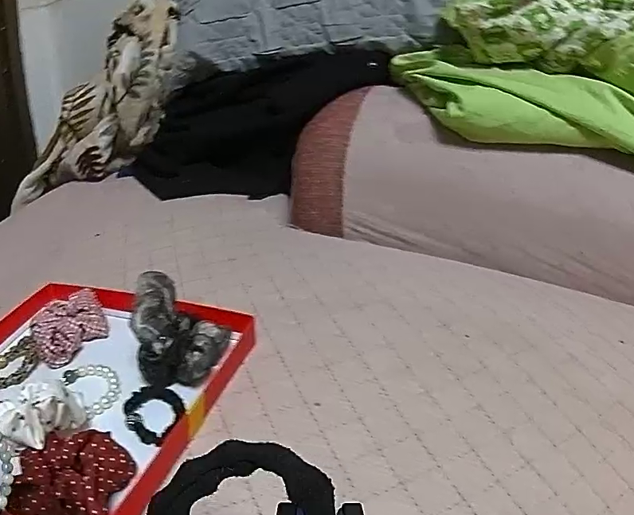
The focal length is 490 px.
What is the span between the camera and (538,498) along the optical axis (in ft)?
0.96

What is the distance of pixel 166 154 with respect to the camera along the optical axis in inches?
33.90

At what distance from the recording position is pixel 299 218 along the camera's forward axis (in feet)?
2.48

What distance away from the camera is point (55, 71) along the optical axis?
46.54 inches

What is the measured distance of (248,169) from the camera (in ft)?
2.69

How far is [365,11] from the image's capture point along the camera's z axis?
2.438 feet

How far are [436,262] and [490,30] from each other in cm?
34.3

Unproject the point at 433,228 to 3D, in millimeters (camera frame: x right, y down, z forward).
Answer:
(160, -45, 668)

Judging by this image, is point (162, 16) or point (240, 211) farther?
point (162, 16)

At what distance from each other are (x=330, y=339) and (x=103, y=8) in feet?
3.60

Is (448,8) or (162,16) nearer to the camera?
(448,8)

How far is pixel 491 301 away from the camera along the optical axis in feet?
1.76

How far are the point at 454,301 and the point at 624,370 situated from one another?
20.4 centimetres

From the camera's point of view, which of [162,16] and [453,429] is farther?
[162,16]

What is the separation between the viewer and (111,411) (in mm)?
355

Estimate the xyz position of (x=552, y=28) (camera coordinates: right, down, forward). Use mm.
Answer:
(312, -338, 569)

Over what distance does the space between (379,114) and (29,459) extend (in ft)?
2.05
